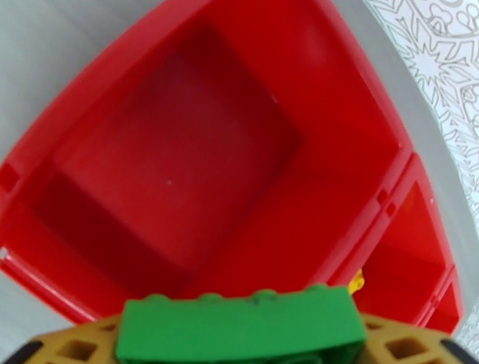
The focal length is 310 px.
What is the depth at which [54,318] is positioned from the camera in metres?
0.15

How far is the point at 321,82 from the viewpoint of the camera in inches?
5.48

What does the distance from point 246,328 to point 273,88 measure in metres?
0.14

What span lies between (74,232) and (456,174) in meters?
0.40

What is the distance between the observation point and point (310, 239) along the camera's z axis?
0.13m

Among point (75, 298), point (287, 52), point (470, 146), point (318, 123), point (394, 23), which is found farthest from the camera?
point (470, 146)

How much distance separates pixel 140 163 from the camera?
0.16 metres

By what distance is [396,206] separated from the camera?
0.440 feet

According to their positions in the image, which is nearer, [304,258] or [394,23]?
[304,258]

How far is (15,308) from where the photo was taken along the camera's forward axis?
0.439 ft

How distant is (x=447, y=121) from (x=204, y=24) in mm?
294

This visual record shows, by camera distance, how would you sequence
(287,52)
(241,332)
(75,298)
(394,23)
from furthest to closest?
(394,23)
(287,52)
(75,298)
(241,332)

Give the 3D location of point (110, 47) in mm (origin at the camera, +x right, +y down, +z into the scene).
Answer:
(-36, -37, 75)

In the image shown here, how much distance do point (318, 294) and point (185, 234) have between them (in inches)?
4.33

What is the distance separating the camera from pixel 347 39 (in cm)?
10.9

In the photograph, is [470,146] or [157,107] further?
[470,146]

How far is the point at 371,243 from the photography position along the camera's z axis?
0.426 ft

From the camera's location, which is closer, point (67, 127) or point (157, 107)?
point (67, 127)

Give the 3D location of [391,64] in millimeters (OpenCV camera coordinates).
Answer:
(135, -104, 234)

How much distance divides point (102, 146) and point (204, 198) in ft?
0.21

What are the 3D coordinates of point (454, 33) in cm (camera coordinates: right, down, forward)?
(18.8, -12.9, 19.1)

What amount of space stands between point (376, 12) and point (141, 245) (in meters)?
0.28

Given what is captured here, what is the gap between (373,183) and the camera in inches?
5.14
